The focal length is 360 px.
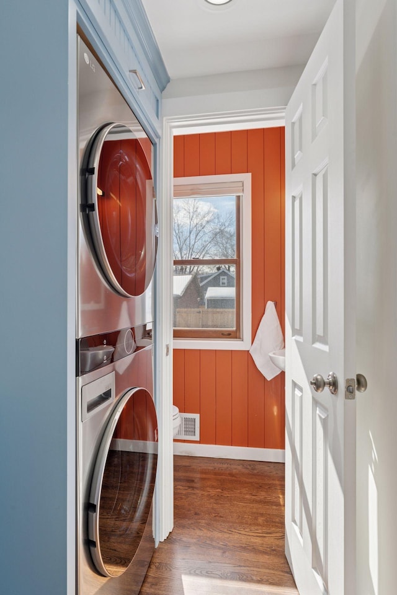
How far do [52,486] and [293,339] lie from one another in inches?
42.6

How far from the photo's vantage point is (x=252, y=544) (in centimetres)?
178

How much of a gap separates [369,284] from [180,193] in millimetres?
2073

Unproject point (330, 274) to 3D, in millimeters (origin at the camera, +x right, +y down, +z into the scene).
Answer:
(397, -68, 1086)

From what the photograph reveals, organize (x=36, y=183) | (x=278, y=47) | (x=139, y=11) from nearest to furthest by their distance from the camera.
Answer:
(x=36, y=183), (x=139, y=11), (x=278, y=47)

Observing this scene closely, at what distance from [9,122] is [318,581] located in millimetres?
1689

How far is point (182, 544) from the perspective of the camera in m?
1.77

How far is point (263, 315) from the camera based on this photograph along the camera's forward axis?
278 centimetres

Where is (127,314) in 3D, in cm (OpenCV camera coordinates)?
(-25, 6, 129)

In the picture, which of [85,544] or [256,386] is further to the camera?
[256,386]

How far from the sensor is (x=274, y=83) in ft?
5.78

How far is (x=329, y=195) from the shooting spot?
1.11m

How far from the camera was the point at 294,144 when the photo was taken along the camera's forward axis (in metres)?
1.60

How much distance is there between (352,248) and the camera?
38.9 inches

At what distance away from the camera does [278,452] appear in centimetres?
271

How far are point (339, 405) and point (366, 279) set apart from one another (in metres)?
0.42

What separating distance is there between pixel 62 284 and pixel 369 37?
3.98 ft

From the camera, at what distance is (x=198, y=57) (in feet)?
5.56

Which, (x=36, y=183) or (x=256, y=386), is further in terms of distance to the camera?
(x=256, y=386)

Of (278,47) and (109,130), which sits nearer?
(109,130)

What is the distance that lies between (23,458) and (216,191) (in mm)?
2396

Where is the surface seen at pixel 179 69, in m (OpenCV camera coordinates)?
(-0.09, -1.11, 1.77)

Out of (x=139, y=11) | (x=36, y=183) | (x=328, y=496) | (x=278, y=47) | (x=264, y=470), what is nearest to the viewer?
(x=36, y=183)
